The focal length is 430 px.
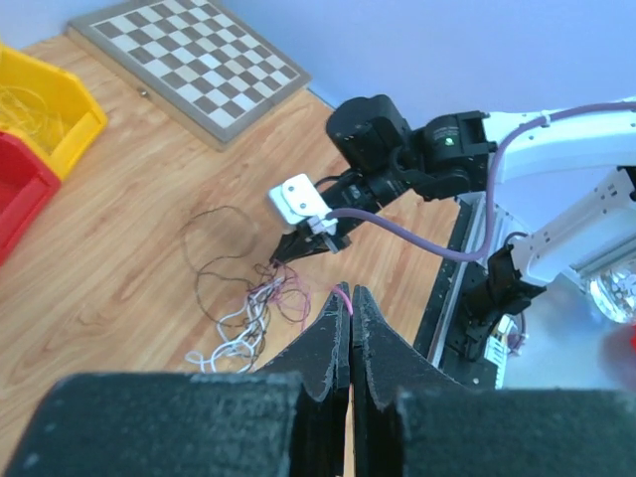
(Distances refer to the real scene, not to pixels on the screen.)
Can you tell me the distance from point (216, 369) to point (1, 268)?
0.248 metres

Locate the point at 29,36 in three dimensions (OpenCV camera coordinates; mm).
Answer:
(-402, -283, 634)

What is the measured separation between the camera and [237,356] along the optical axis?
0.527m

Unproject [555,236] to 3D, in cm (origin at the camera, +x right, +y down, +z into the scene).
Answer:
(32.0, -0.3, 55.2)

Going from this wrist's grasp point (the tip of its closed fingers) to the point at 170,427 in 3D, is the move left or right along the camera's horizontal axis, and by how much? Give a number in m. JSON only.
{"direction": "left", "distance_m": 0.022}

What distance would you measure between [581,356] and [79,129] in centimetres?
90.5

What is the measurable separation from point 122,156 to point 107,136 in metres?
0.038

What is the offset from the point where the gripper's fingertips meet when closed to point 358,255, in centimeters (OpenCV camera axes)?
(5.5, 0.9, 54.3)

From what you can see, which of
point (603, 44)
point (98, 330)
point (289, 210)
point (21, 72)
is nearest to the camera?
point (289, 210)

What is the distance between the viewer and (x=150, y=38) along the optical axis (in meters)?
0.719

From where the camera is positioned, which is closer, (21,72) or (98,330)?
(98,330)

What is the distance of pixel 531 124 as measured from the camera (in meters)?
0.410

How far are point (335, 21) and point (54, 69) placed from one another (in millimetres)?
506

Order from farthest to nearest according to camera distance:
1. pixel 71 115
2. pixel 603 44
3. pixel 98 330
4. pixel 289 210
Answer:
pixel 603 44 → pixel 71 115 → pixel 98 330 → pixel 289 210

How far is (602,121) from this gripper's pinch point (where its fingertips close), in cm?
38.6

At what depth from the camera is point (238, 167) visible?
0.686 meters

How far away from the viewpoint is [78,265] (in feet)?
1.673

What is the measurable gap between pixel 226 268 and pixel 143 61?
1.187 feet

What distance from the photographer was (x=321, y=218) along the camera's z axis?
16.04 inches

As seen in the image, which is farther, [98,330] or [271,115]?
[271,115]

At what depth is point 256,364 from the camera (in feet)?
1.745

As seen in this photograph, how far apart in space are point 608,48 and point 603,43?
0.013m

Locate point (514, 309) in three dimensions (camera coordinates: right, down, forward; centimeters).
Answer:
(30.7, 11.1, 64.6)

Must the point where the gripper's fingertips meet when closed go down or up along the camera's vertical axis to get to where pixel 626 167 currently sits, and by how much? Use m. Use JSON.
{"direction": "up", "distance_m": 0.101}

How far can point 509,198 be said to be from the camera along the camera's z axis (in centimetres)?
91.6

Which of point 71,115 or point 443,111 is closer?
point 71,115

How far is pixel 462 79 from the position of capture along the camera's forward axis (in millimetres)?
801
